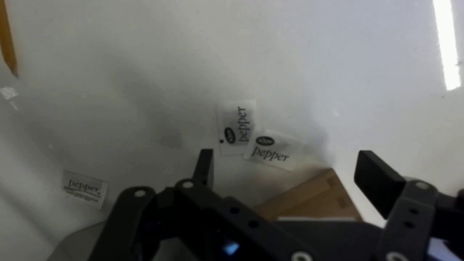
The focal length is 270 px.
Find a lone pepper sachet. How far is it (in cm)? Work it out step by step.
Location: (85, 189)
Endpoints: (62, 183), (105, 196)
Size in the image = sqrt((105 - 62)^2 + (196 - 183)^2) = 45 px
Actual size ≈ 3.3 cm
Distance from the camera = focal length * actual size / size in the image = 270 * 3.3 / 45 = 19.8 cm
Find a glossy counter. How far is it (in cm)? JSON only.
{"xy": [326, 54], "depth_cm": 15.7}
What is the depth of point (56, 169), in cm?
19.9
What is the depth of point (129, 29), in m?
0.155
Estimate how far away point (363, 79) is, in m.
0.162
